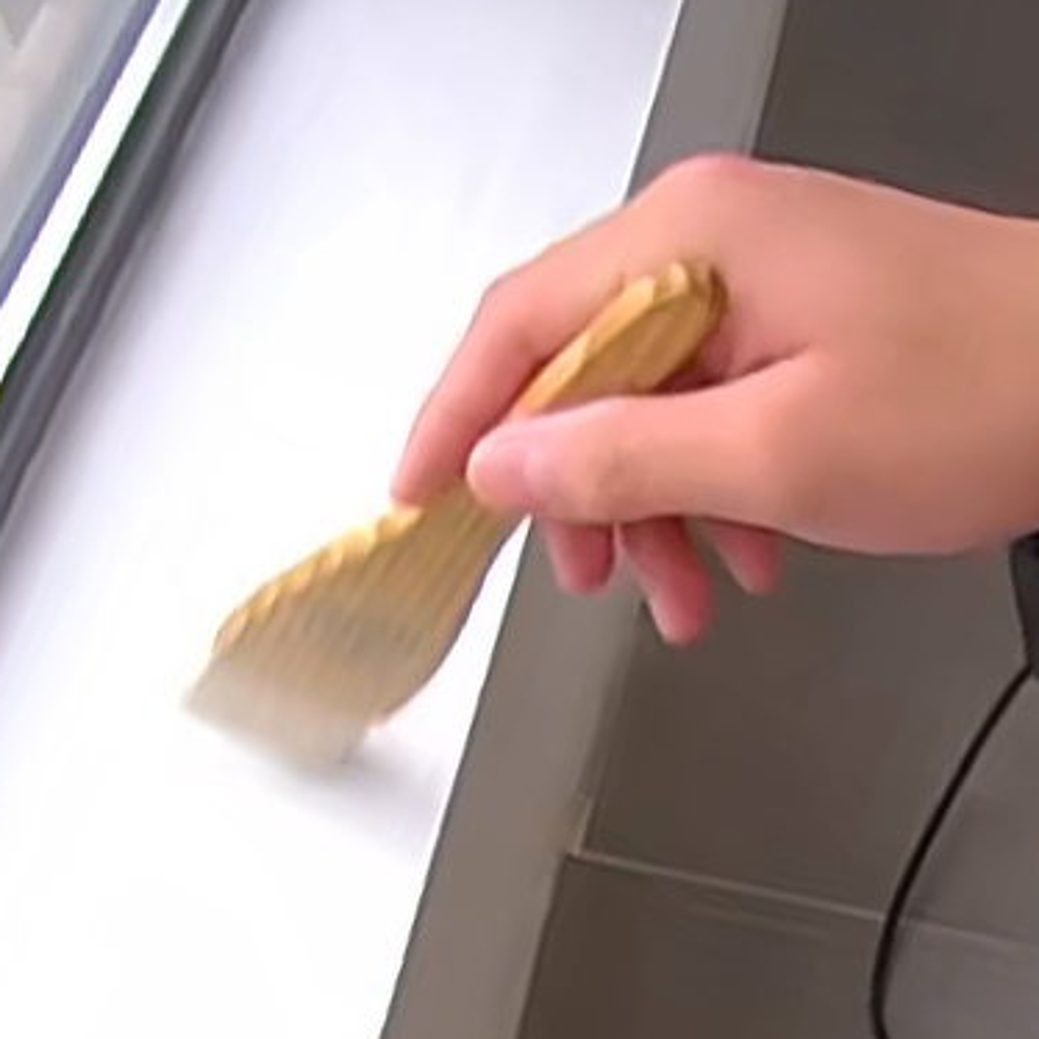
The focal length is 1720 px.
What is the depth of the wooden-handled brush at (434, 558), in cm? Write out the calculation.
Opposite edges: (203, 721), (723, 293)
Actual size parallel to the image plane: about 14.2 cm
Apparent size = sqrt((723 - 203)^2 + (721 - 293)^2) = 673 px
Depth = focal length * actual size / apparent size = 1720 * 14.2 / 673 = 36.3 cm
